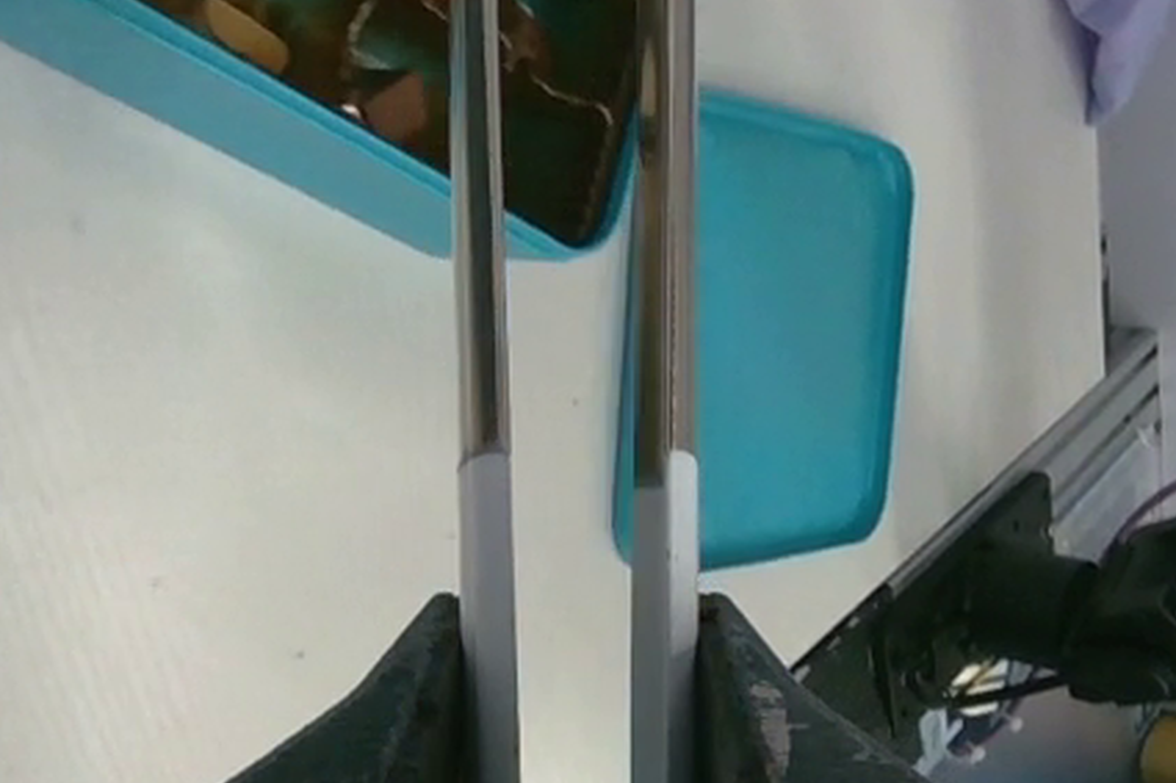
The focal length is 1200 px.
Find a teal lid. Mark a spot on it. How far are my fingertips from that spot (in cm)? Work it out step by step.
Where the fingertips would meet: at (581, 605), depth ~ 14.9 cm
Teal lid: at (801, 181), depth ~ 50.7 cm
Forward = object depth - fingertip depth = 50.7 - 14.9 = 35.8 cm
Right of the fingertips ~ 8.8 cm
Down from the fingertips ~ -13.5 cm
Straight-line distance = sqrt(forward**2 + right**2 + down**2) = sqrt(35.8**2 + 8.8**2 + (-13.5)**2) = 39.3 cm
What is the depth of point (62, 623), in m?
0.302
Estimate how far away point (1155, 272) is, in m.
0.840
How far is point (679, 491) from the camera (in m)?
0.121
